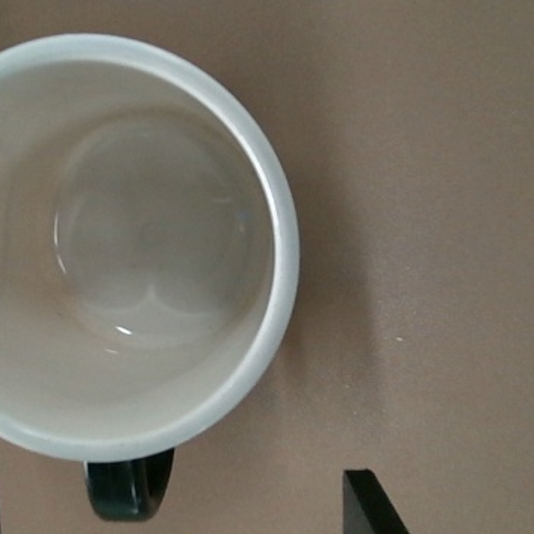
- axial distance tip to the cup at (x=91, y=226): 0.061 m
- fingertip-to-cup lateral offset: 0.033 m to the left
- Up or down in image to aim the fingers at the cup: up
